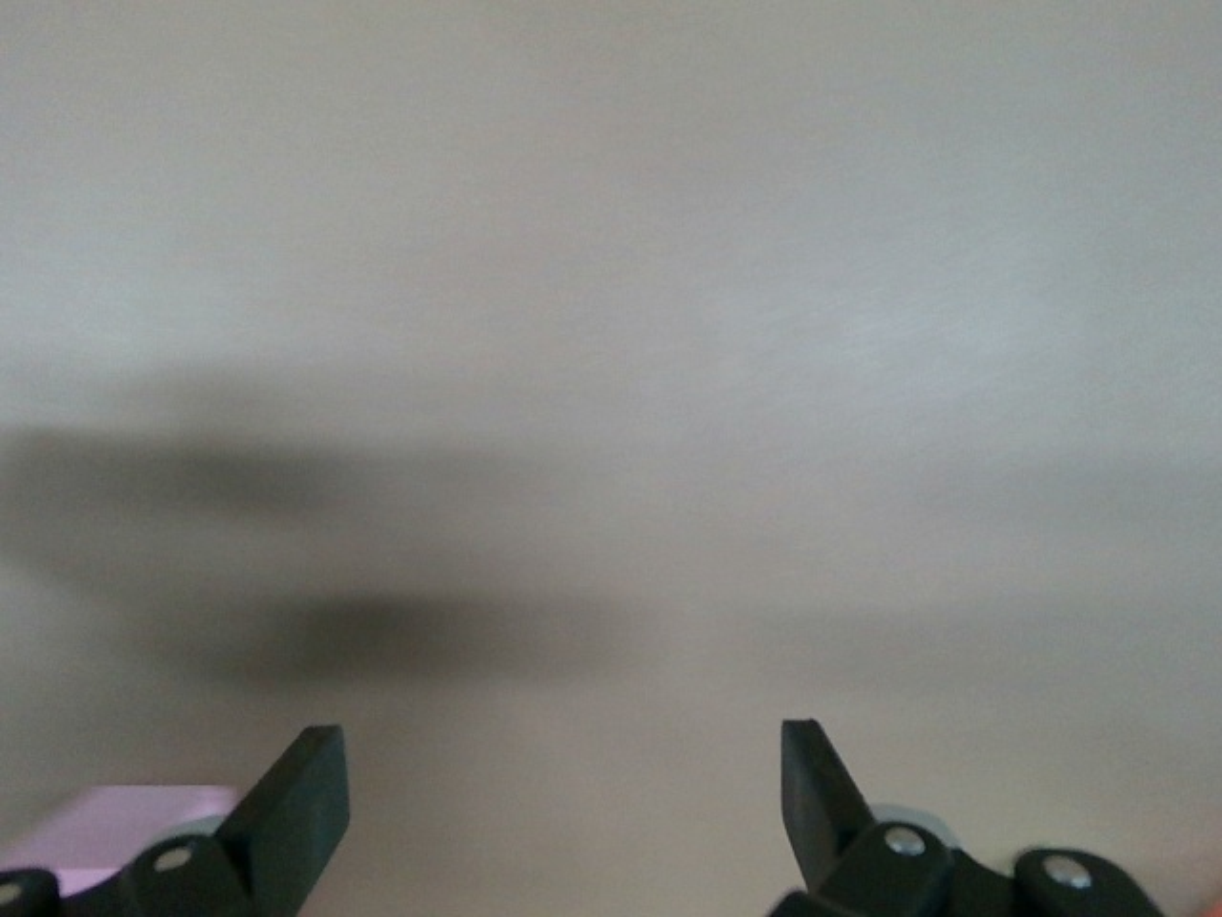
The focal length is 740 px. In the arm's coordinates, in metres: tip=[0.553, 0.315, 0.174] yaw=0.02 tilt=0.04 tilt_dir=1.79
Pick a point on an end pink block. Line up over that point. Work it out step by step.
End pink block: at (86, 841)
Spot straight below the gripper: (591, 562)
Gap right in the image ≈ -0.224 m
Gap up in the image ≈ -0.118 m
Image right, in the arm's axes = (cos(yaw), sin(yaw)) = (cos(0.02), sin(0.02)) = (1.000, 0.020)
Image up, in the arm's axes = (-sin(yaw), cos(yaw)) = (-0.020, 1.000)
Move = gap right * image right + gap up * image up = -0.224 * (1.000, 0.020) + (-0.118) * (-0.020, 1.000) = (-0.222, -0.122) m
New position = tip + move = (0.553, 0.315) + (-0.222, -0.122) = (0.331, 0.193) m
Length of the move = sqrt((-0.222)^2 + (-0.122)^2) = 0.253 m
Lined up to begin with (within 0.02 m)? 0.253 >= 0.02, so no
